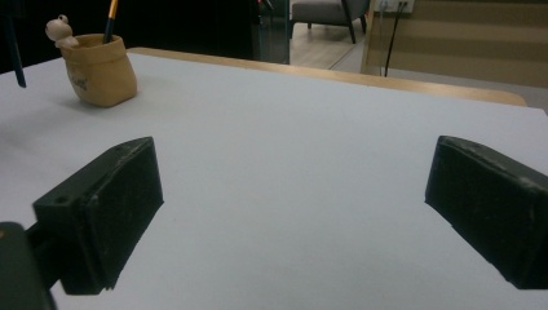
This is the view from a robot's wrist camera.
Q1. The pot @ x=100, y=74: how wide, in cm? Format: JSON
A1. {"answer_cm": 7.8}

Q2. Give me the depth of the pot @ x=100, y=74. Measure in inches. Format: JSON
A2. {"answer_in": 13.7}

